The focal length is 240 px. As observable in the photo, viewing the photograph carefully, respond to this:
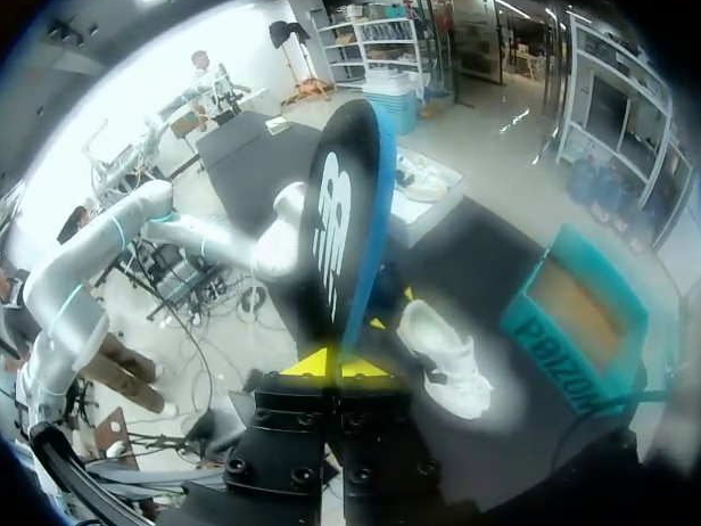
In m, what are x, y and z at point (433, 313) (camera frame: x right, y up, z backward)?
(0.172, -0.104, -0.471)

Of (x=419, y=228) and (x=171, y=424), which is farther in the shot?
(x=171, y=424)

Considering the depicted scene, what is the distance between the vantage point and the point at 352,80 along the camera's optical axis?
3.872 meters

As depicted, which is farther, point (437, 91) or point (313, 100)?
point (313, 100)

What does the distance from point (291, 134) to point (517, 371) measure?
5.111 feet

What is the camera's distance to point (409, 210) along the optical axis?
74.4cm

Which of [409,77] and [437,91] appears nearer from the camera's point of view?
[409,77]

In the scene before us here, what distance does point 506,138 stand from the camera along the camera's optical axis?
7.266 feet

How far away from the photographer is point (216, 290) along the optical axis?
1.688m

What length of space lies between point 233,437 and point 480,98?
16.605ft

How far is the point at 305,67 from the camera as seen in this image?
3512mm

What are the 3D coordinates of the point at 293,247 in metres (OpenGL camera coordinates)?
(-0.117, 0.031, -0.481)

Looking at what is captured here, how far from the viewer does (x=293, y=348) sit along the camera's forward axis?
1.347m

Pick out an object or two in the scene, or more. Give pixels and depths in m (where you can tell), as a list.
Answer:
- sneaker [442, 356]: 0.405 m
- insole [343, 227]

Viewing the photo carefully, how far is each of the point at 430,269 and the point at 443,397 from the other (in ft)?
1.090

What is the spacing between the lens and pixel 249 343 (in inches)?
55.87

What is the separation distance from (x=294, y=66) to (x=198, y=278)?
424.7 cm

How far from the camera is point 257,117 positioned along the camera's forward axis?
1762 mm
